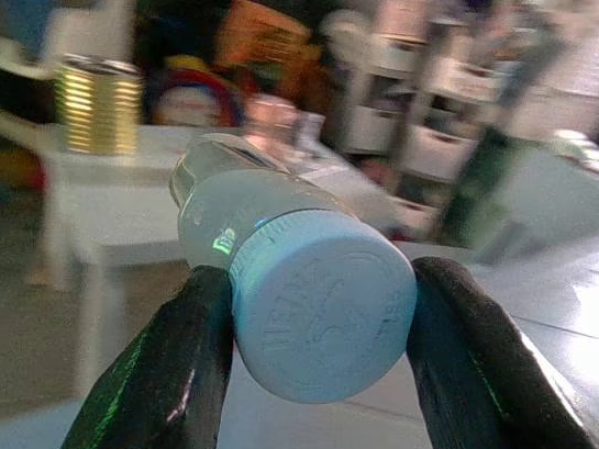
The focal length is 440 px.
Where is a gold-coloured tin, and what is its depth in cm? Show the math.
Location: (98, 104)
Edges: (94, 154), (100, 58)
Size in pixels = √((100 − 94)² + (154 − 58)²) = 96 px
Physical size ≈ 19.5 cm
Depth = focal length × physical size / size in pixels = 440 × 19.5 / 96 = 89.4 cm
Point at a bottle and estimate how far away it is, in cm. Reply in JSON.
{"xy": [292, 291], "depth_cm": 8.4}
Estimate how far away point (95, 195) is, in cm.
81.5
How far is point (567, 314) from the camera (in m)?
0.329
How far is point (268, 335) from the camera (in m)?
0.086
